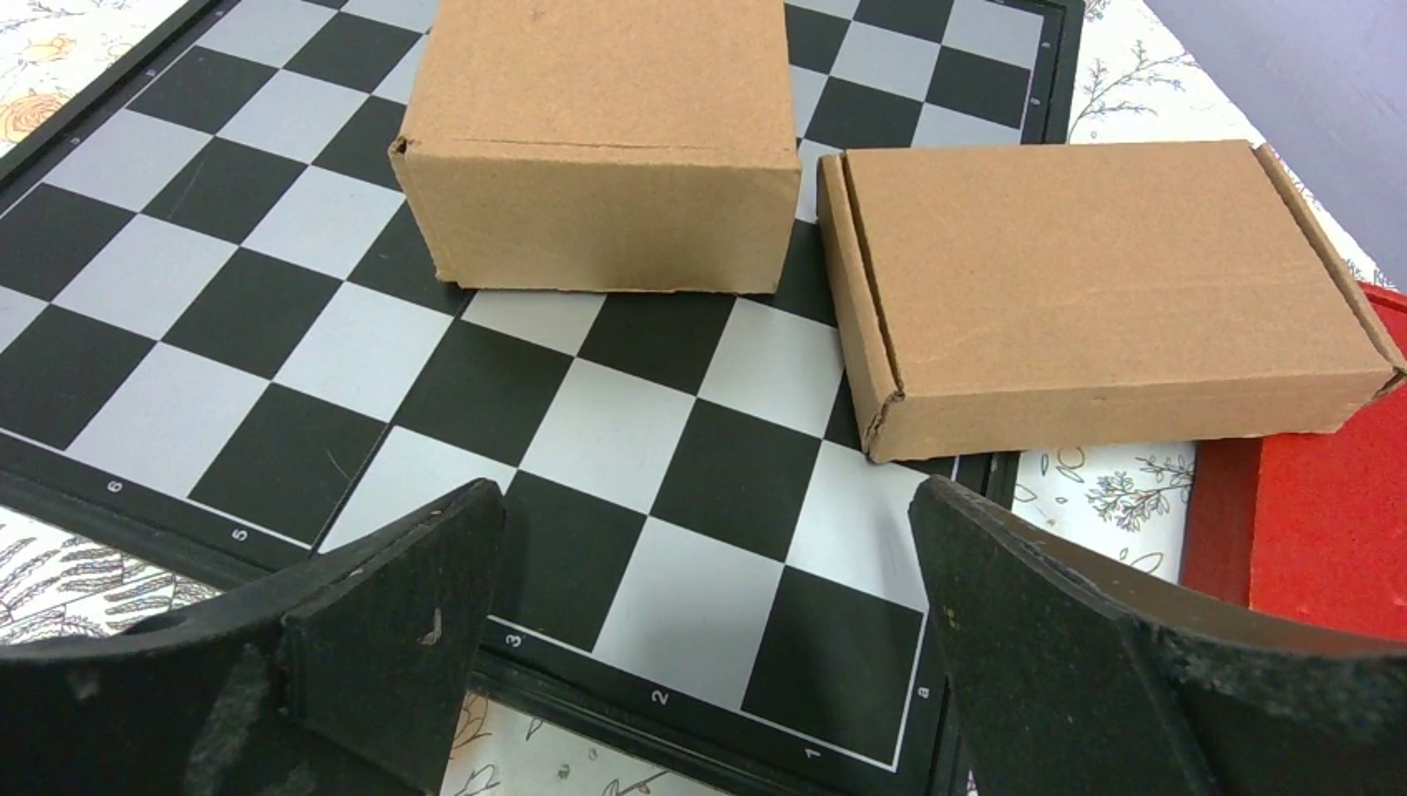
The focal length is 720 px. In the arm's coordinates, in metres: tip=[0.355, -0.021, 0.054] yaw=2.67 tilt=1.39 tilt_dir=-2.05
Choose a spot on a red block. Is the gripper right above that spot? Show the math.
Red block: at (1328, 498)
Spot straight below the gripper: (701, 542)
Error right in the image ≈ 0.164 m
Error up in the image ≈ 0.012 m
Image right, in the arm's axes = (cos(yaw), sin(yaw)) = (cos(2.67), sin(2.67)) = (-0.891, 0.454)
Image up, in the arm's axes = (-sin(yaw), cos(yaw)) = (-0.454, -0.891)
Move = error right * image right + error up * image up = 0.164 * (-0.891, 0.454) + 0.012 * (-0.454, -0.891) = (-0.152, 0.064) m
Target = tip + move = (0.355, -0.021) + (-0.152, 0.064) = (0.203, 0.043) m
Length of the move = sqrt((-0.152)^2 + 0.064^2) = 0.165 m
Lined up (within 0.02 m)? 0.165 >= 0.02, so no
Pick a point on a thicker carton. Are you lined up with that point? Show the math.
Thicker carton: at (598, 150)
Spot straight below the gripper: (701, 542)
Error right in the image ≈ -0.026 m
Error up in the image ≈ 0.073 m
Image right, in the arm's axes = (cos(yaw), sin(yaw)) = (cos(2.67), sin(2.67)) = (-0.891, 0.454)
Image up, in the arm's axes = (-sin(yaw), cos(yaw)) = (-0.454, -0.891)
Move = error right * image right + error up * image up = -0.026 * (-0.891, 0.454) + 0.073 * (-0.454, -0.891) = (-0.010, -0.077) m
Target = tip + move = (0.355, -0.021) + (-0.010, -0.077) = (0.345, -0.098) m
Length of the move = sqrt((-0.010)^2 + (-0.077)^2) = 0.078 m
Lined up (within 0.02 m)? 0.078 >= 0.02, so no
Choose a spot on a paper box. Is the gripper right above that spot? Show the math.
Paper box: at (1105, 282)
Spot straight below the gripper: (701, 542)
Error right in the image ≈ 0.103 m
Error up in the image ≈ 0.060 m
Image right, in the arm's axes = (cos(yaw), sin(yaw)) = (cos(2.67), sin(2.67)) = (-0.891, 0.454)
Image up, in the arm's axes = (-sin(yaw), cos(yaw)) = (-0.454, -0.891)
Move = error right * image right + error up * image up = 0.103 * (-0.891, 0.454) + 0.060 * (-0.454, -0.891) = (-0.119, -0.007) m
Target = tip + move = (0.355, -0.021) + (-0.119, -0.007) = (0.236, -0.028) m
Length of the move = sqrt((-0.119)^2 + (-0.007)^2) = 0.119 m
Lined up (within 0.02 m)? 0.119 >= 0.02, so no
